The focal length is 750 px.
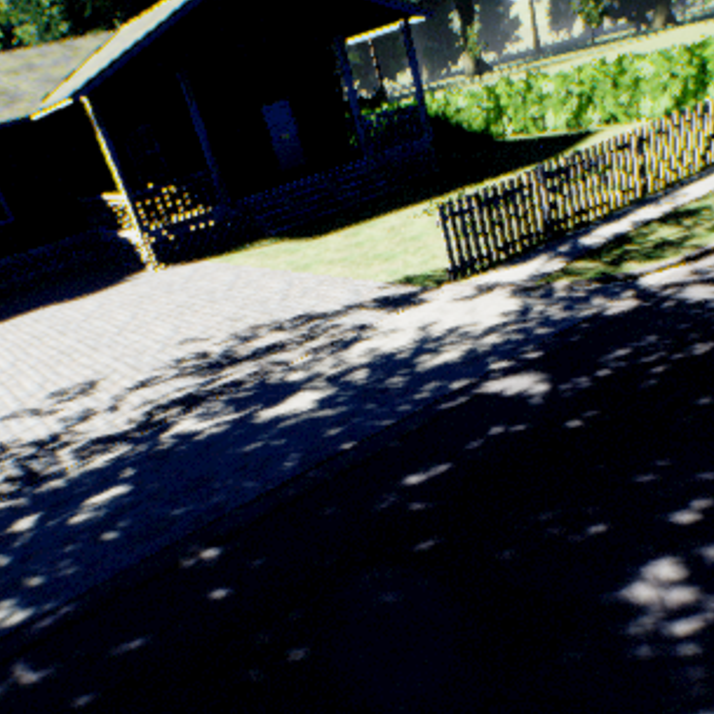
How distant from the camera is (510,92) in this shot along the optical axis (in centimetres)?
2805

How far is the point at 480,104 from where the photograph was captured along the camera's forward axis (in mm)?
29524

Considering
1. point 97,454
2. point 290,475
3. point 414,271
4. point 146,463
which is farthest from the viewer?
point 414,271

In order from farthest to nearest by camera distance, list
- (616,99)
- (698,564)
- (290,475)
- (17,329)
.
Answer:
(616,99), (17,329), (290,475), (698,564)

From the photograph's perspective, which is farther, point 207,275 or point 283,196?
point 283,196

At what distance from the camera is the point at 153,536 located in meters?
7.10

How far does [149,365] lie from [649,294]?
7953 mm

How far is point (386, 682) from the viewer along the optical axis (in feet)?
14.8

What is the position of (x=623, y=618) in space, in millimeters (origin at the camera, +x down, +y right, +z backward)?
(1650, 1679, -4431)

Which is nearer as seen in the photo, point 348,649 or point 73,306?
point 348,649

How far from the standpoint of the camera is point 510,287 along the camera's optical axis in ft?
36.7

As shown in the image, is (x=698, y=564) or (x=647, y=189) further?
(x=647, y=189)

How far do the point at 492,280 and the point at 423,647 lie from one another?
792cm

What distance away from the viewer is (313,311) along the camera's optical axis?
43.6ft

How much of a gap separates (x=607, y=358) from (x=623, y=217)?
609 cm

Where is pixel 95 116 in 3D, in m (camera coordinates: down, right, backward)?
(-5.76, -6.32, -19.96)

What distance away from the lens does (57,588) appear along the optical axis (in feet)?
22.0

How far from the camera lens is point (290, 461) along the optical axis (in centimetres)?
780

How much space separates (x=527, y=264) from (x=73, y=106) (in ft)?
56.4

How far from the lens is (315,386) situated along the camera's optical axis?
964 centimetres

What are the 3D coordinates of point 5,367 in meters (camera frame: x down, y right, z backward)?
(0.31, -6.77, -15.41)

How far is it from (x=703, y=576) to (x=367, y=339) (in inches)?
272

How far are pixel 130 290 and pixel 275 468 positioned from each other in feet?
43.5
